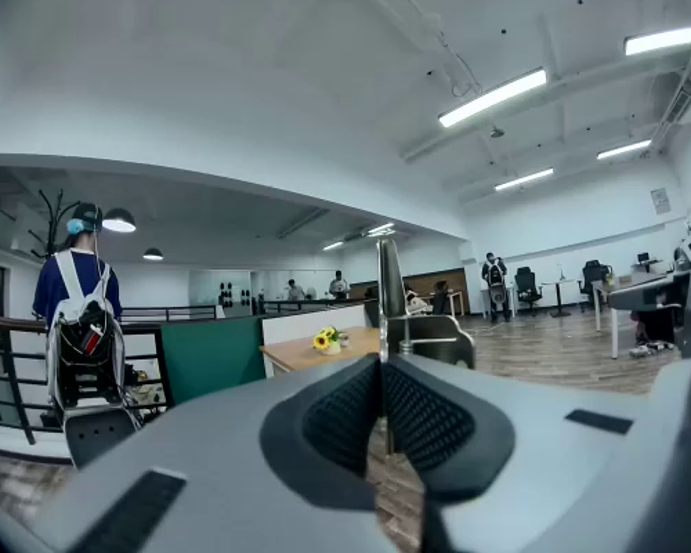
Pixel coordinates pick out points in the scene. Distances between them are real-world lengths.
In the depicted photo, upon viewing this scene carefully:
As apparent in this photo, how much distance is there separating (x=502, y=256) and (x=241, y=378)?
5.655 metres

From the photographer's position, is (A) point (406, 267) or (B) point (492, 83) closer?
(B) point (492, 83)

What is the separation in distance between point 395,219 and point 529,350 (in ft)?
8.913

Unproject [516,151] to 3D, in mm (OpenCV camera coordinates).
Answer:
(3333, -2420, 2815)

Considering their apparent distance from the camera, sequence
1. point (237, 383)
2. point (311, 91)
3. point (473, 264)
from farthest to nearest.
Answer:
point (473, 264)
point (311, 91)
point (237, 383)

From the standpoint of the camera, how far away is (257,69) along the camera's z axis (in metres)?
1.655

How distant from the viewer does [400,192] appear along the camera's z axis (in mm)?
3130

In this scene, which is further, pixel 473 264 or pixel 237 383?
pixel 473 264

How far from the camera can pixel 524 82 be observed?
975 millimetres

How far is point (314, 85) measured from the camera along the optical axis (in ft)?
6.706

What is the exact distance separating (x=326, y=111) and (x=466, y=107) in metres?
1.776

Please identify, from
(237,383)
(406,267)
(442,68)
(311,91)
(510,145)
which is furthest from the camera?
(406,267)

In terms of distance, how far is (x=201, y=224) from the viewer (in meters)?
5.165

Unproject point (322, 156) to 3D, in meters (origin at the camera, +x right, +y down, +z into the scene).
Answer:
(-0.302, -1.401, 2.224)

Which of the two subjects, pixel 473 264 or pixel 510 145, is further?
pixel 473 264

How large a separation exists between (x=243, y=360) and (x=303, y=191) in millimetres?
1629

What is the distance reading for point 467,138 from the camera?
2.755 meters

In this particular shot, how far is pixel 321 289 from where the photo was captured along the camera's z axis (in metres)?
6.764

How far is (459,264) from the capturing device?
532.6cm

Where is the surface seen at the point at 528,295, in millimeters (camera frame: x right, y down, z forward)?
(4161, 563, 3739)

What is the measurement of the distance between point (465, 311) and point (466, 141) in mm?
4421

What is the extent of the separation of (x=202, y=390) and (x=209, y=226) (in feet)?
17.526

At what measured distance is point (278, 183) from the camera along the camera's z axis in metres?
1.865
